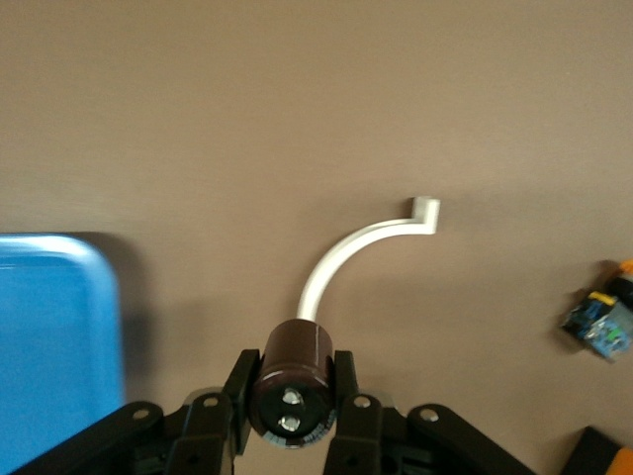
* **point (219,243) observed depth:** 27.6 cm
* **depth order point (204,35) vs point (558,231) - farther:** point (558,231)
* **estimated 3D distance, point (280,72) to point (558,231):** 24.9 cm
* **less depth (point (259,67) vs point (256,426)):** point (256,426)
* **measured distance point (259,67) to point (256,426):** 23.4 cm
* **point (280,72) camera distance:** 27.2 cm
